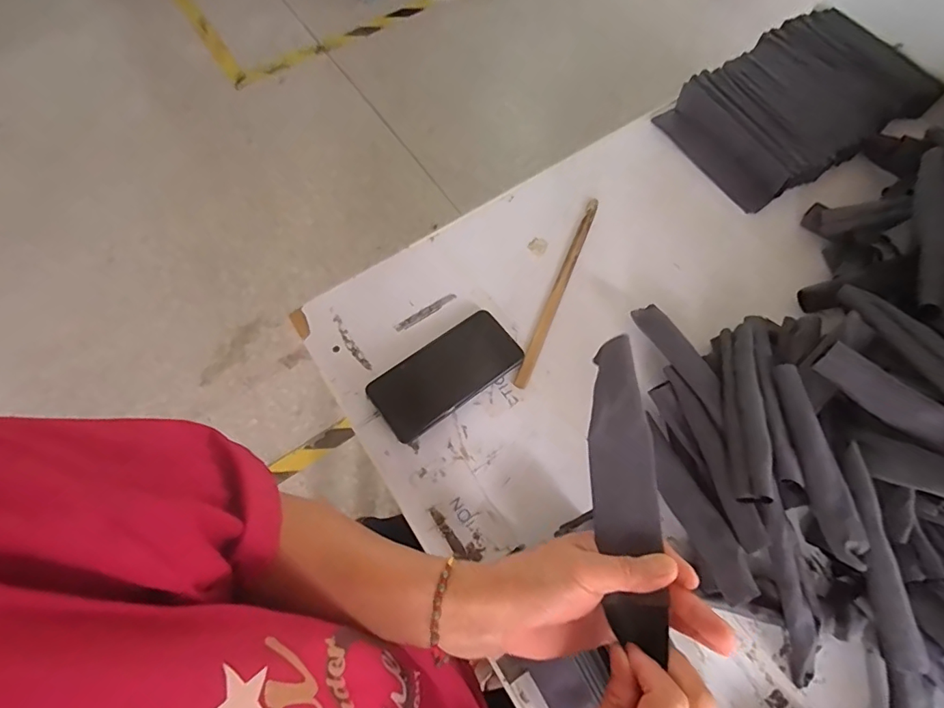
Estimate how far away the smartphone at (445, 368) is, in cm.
53.5
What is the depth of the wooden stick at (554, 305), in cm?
57.9
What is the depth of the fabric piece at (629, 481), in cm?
34.3
